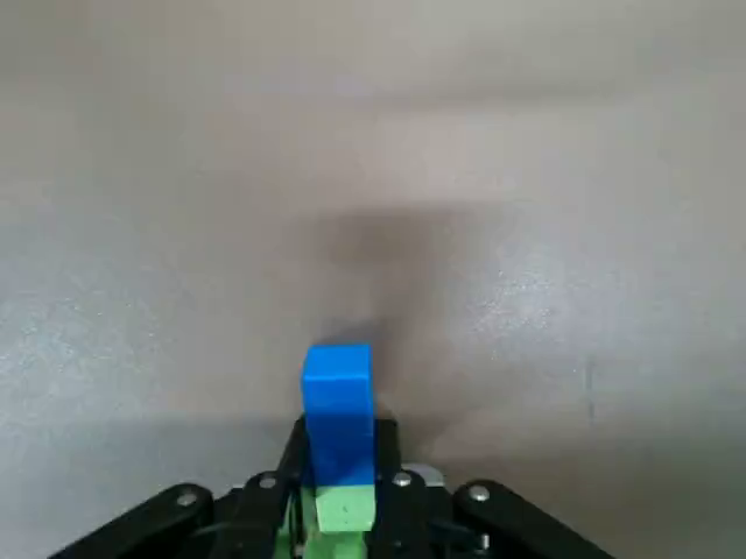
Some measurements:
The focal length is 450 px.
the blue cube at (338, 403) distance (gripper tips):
0.044 m.
